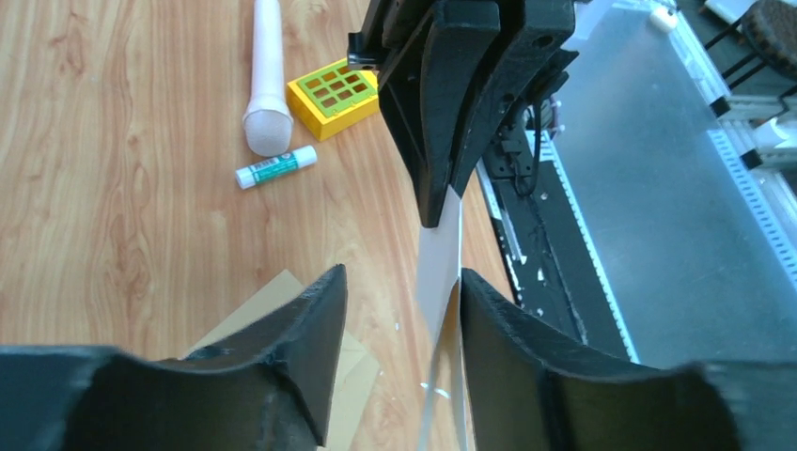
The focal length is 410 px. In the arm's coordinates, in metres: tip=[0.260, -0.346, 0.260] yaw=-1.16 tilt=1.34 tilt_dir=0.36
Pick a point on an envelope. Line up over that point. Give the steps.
Envelope: pixel (358, 365)
Spot straight below the gripper: (337, 362)
Gap right in the image ≈ 0.019 m
Gap up in the image ≈ -0.002 m
Image right, in the arm's axes = (cos(yaw), sin(yaw)) = (cos(-1.16), sin(-1.16)) = (0.399, -0.917)
Image up, in the arm's axes = (-sin(yaw), cos(yaw)) = (0.917, 0.399)
Move = gap right × image right + gap up × image up = 0.019 × (0.399, -0.917) + (-0.002) × (0.917, 0.399) = (0.006, -0.018) m
Goal = tip + move = (0.260, -0.346) + (0.006, -0.018) = (0.266, -0.364) m
Length of the move = √(0.006² + (-0.018)²) = 0.019 m
Lined up already (within 0.02 m)? 0.019 < 0.02, so yes
